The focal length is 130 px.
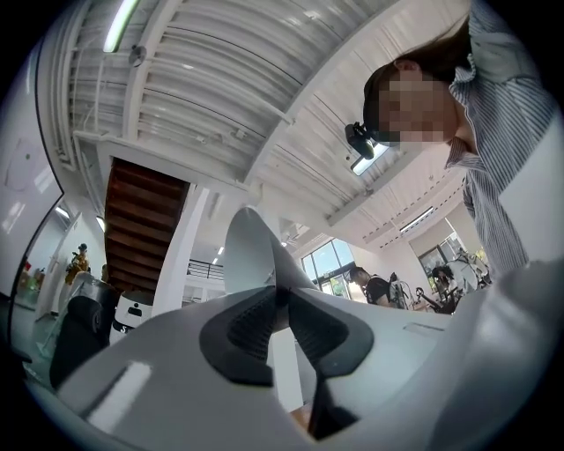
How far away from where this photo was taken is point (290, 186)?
202.9cm

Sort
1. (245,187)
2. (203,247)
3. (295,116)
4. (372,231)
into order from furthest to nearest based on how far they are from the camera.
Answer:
1. (203,247)
2. (372,231)
3. (245,187)
4. (295,116)

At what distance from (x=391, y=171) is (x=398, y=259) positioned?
4582 mm

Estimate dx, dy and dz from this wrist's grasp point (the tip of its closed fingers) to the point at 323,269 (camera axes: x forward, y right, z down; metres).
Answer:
(7.029, 2.436, 2.509)

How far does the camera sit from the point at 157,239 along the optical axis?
5.136 ft

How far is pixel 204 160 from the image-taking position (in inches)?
56.14

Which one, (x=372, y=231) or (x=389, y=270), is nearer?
(x=372, y=231)

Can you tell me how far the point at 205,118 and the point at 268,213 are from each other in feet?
4.405

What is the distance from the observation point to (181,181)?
60.98 inches

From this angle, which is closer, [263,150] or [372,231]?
[263,150]

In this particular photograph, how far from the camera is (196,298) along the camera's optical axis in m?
5.532

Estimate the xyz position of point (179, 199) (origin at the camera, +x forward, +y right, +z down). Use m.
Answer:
(1.615, -1.446, -0.352)

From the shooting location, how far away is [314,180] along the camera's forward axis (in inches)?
77.63

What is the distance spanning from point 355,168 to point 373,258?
5.476 m

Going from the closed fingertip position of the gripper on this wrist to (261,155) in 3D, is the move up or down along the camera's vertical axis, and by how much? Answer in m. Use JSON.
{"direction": "up", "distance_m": 0.829}

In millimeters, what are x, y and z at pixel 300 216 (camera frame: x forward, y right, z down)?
(2223, 340, -134)

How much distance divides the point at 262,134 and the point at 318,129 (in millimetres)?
678

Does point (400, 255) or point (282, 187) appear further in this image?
point (400, 255)

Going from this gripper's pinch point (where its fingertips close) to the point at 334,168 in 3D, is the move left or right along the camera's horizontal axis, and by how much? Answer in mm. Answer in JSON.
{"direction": "right", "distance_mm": 794}

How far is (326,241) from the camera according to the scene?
7615 millimetres

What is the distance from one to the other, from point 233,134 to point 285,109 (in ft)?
2.101

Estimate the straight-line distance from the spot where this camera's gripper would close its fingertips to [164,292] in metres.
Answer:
1.160

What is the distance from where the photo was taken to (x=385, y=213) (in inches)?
113.20

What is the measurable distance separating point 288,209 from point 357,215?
1.784 meters

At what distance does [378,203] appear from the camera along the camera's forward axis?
2.552 m

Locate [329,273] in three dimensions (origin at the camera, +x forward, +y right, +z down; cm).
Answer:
(678.4, 264.1, 270.7)

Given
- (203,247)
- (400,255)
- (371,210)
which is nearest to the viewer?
(371,210)
